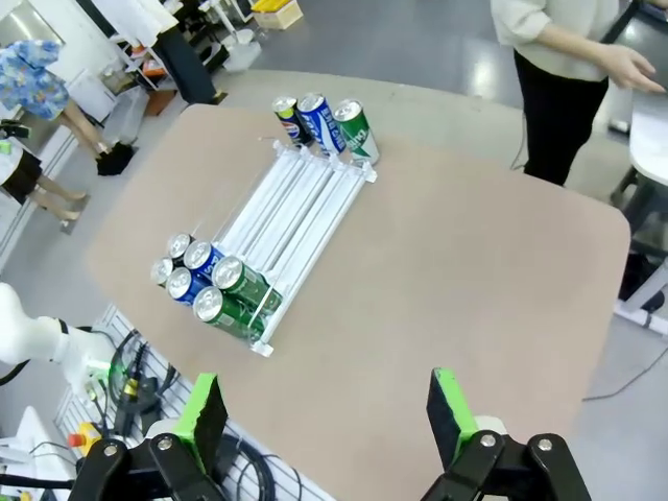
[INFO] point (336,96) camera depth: 2180 mm.
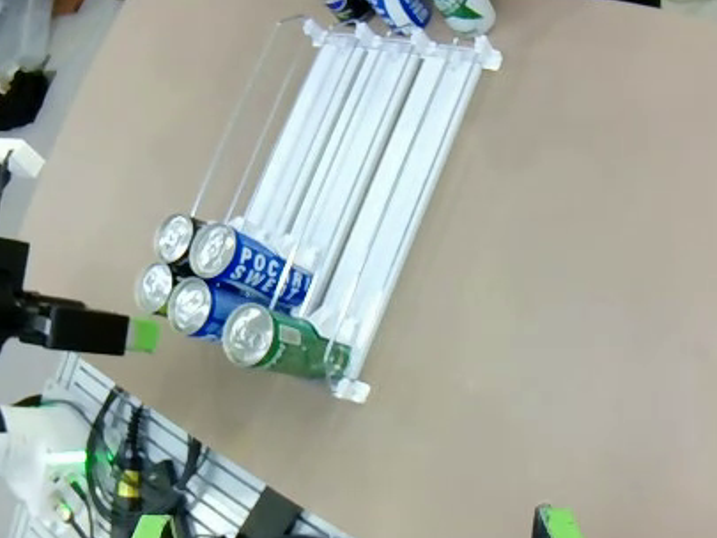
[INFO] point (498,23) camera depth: 648 mm.
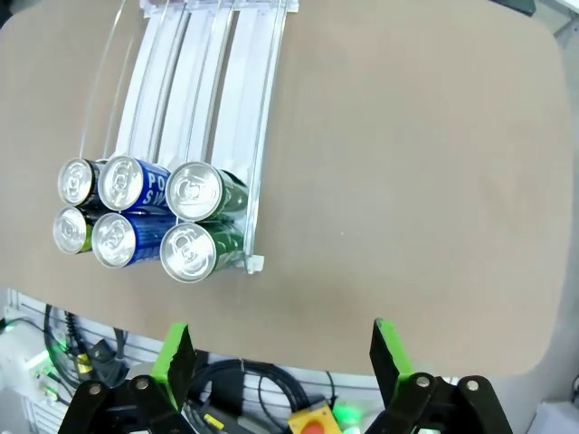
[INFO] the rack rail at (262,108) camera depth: 397 mm.
